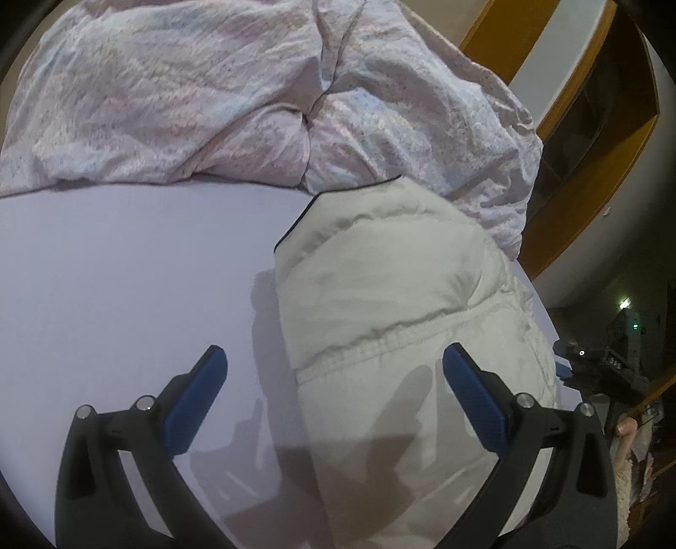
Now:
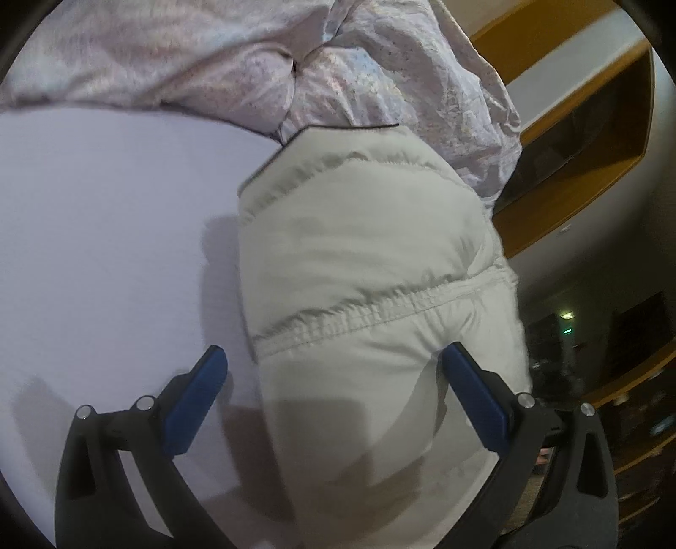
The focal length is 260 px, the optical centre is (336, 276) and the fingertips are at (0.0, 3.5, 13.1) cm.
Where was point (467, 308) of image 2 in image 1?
[464, 334]
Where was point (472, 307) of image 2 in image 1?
[470, 333]
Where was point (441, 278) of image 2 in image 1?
[437, 312]
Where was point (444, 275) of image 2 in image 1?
[439, 309]
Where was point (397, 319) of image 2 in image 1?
[400, 348]
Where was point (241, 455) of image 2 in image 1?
[284, 469]
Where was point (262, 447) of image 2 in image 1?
[304, 461]
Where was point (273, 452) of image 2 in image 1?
[313, 467]
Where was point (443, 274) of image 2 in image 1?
[438, 308]
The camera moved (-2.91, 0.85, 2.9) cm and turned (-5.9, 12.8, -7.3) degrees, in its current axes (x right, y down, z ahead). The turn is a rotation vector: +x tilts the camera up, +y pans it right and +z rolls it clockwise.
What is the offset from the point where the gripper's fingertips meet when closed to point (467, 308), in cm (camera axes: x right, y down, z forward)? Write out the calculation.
Same point in image 1: (464, 334)
Lens distortion: noticeable, but triangulation still works here
Corrected for the turn = (464, 334) rotated by (5.9, -12.8, 7.3) degrees = (391, 314)
Parallax in x = 391 − 467 = -76 px
Pixels from centre = 391 − 336 = 55 px
Depth = (focal length × move right − pixels from centre × move ahead) ÷ parallax = (260 × (-2.91) − 55 × 2.9) ÷ (-76) = (-756.6 − 159.5) ÷ (-76) = -916.1 ÷ (-76) = 12.1 cm
Right of the camera ≈ 6.7 cm
Down from the camera ≈ 1.7 cm
Offset = (right, down, depth) − fingertips = (6.7, 1.7, 12.1) − (0.0, 3.5, 13.1) = (6.7, -1.8, -1.0) cm
Would the fingertips close on that exact spot? no
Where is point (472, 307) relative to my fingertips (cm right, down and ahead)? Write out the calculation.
Same point in image 1: (470, 333)
Lens distortion: noticeable, but triangulation still works here
Corrected for the turn = (470, 333) rotated by (5.9, -12.8, 7.3) degrees = (396, 313)
Parallax in x = 396 − 472 = -76 px
Pixels from centre = 396 − 336 = 60 px
Depth = (focal length × move right − pixels from centre × move ahead) ÷ parallax = (260 × (-2.91) − 60 × 2.9) ÷ (-76) = (-756.6 − 174) ÷ (-76) = -930.6 ÷ (-76) = 12.2 cm
Right of the camera ≈ 7.1 cm
Down from the camera ≈ 1.7 cm
Offset = (right, down, depth) − fingertips = (7.1, 1.7, 12.2) − (0.0, 3.5, 13.1) = (7.1, -1.8, -0.9) cm
Would the fingertips close on that exact spot? no
